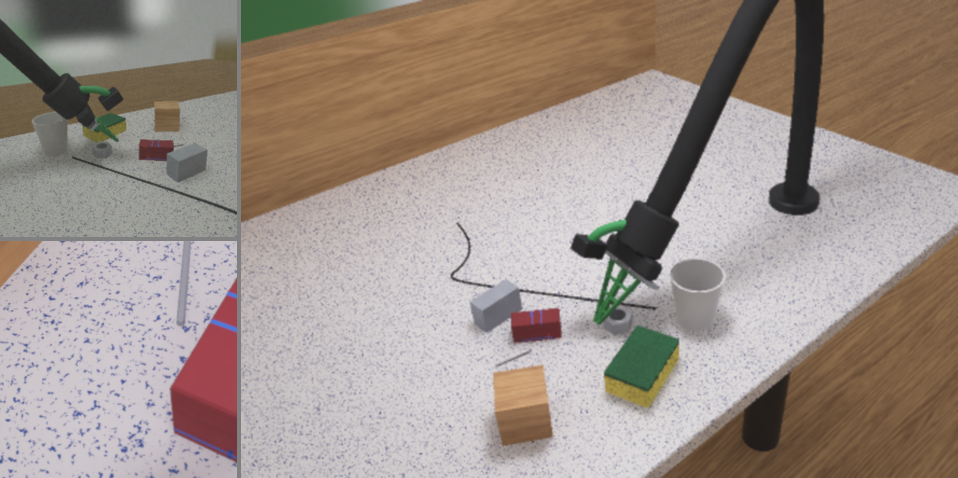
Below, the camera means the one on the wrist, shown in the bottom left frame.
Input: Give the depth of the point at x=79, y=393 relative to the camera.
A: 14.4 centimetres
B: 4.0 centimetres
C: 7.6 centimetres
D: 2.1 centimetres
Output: A
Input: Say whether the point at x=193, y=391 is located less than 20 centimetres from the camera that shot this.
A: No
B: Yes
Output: B
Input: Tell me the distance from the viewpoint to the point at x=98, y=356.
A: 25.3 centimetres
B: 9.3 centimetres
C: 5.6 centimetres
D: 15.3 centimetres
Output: D
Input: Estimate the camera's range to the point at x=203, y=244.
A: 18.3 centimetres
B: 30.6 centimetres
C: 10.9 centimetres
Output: A
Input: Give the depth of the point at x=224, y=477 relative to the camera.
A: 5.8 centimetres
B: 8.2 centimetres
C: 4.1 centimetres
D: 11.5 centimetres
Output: D
